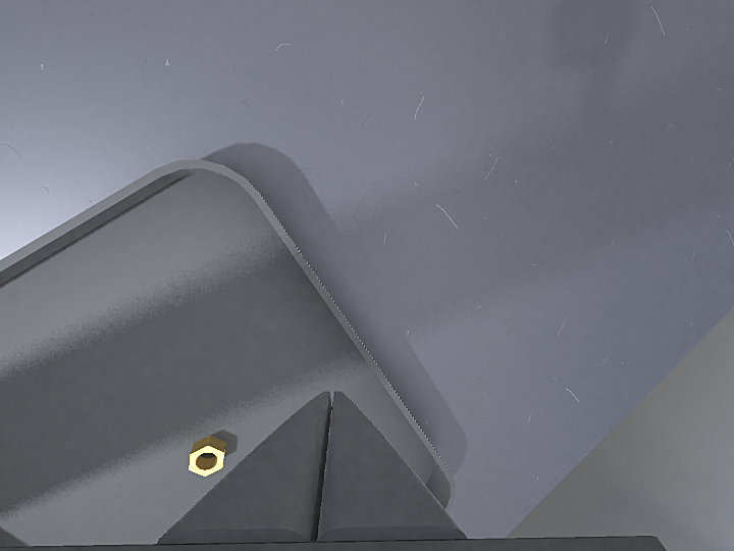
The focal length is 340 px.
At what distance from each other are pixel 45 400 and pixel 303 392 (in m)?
0.14

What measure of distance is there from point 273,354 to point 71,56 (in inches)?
7.26

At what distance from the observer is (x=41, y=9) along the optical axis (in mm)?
156

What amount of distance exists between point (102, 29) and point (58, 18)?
17mm

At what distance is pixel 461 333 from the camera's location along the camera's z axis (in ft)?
0.85

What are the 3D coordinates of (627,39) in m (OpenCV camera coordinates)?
(0.186, -0.169, 0.243)

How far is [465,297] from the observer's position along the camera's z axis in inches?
9.99

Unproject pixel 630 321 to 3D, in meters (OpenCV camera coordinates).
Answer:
(0.239, 0.042, 0.308)

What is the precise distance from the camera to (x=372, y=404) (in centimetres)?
24.9

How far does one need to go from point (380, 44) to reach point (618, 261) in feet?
0.84

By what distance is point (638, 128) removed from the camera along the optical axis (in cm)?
26.3

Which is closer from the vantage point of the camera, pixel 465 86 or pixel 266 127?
pixel 266 127

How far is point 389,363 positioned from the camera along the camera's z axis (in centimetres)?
24.8

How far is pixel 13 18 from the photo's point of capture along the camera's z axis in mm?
154

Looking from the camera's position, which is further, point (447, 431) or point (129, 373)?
point (447, 431)

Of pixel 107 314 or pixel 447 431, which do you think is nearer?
pixel 107 314

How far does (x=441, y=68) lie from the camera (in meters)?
0.21
